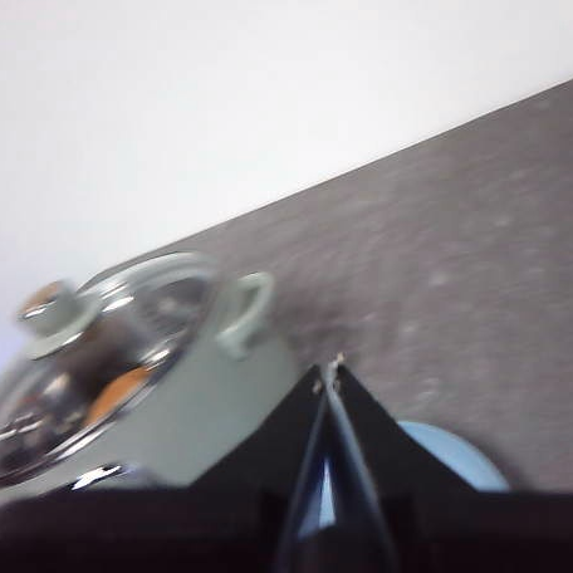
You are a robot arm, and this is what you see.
Measured against the claw, the lid lies left.
The along-axis distance from the fingertips to the lid works out to 13 inches.
